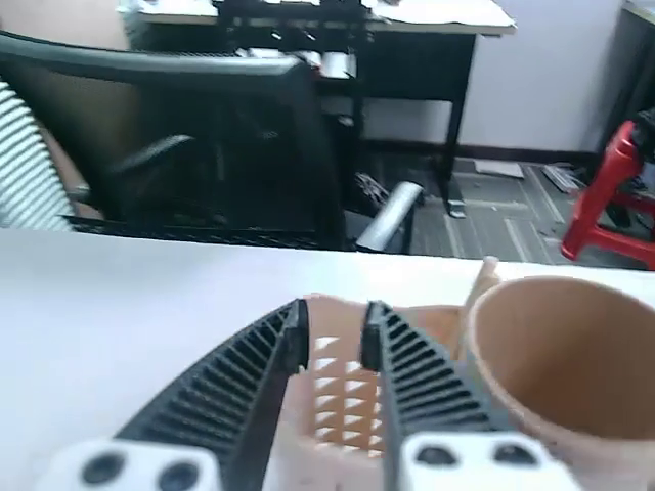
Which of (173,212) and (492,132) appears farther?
(492,132)

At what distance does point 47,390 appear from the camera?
0.34 metres

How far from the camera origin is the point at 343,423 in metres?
0.24

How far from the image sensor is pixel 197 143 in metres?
0.53

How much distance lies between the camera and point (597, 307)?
0.586 feet

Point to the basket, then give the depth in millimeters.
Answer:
[338,400], 229 millimeters

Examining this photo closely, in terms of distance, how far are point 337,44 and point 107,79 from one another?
3.056 ft

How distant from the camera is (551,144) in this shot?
218.6 cm

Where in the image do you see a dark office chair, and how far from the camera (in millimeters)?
(206,143), 519 millimeters

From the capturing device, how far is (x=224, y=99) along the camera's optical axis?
0.43m

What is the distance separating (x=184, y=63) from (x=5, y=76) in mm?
340

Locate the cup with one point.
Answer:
(573, 358)

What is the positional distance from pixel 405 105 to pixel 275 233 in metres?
1.67

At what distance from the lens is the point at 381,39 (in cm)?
169.9

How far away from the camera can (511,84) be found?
6.623 feet

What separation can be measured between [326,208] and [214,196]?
0.16m

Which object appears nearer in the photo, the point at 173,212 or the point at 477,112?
the point at 173,212

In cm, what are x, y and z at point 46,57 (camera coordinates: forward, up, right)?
(41.6, 17.0, -26.2)

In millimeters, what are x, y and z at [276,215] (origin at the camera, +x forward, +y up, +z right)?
(594, 39, -77)

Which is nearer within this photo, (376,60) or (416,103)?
(376,60)
